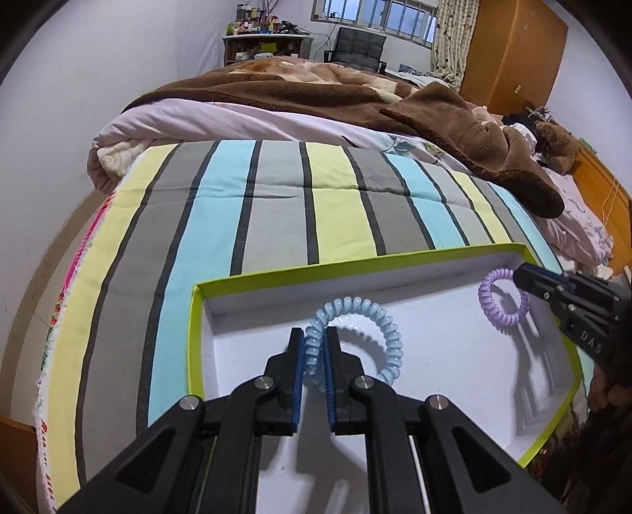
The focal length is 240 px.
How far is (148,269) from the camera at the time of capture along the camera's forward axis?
143 millimetres

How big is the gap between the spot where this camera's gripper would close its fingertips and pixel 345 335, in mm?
20

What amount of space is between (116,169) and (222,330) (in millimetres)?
470

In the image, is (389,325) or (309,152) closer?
(389,325)

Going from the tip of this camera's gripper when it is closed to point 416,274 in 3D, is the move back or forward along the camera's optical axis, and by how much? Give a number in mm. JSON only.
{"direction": "forward", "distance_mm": 20}

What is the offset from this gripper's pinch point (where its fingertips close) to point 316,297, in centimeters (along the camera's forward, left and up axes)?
(0.7, -0.3, 2.1)

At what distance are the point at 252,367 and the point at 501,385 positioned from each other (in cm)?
17.3

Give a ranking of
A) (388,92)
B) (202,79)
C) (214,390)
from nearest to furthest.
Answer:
(214,390)
(202,79)
(388,92)

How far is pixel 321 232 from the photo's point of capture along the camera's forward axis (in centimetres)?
18.2

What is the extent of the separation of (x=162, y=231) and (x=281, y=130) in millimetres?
322

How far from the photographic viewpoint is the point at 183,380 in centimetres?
10.8

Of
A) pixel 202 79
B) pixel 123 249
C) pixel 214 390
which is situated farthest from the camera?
pixel 202 79

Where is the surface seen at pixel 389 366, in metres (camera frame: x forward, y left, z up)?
(0.120, -0.042, -0.051)

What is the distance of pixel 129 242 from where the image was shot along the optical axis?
152mm

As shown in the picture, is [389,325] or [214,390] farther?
[389,325]

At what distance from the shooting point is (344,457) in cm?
9.5

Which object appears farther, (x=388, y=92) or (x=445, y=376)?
(x=388, y=92)

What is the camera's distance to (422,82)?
1.509 metres

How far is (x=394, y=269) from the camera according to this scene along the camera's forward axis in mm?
141

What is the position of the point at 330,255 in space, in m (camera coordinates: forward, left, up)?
(0.170, -0.013, 0.012)

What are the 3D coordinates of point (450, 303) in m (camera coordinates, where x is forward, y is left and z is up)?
(0.156, -0.101, -0.023)

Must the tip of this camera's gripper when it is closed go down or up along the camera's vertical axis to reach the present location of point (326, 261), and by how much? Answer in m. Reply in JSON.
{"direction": "up", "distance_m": 0.042}

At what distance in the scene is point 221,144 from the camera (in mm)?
243

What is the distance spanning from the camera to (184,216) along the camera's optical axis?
0.569ft

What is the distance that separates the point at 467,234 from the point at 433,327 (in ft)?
0.425

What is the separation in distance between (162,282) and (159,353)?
4.8 cm

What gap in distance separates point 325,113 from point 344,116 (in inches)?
1.80
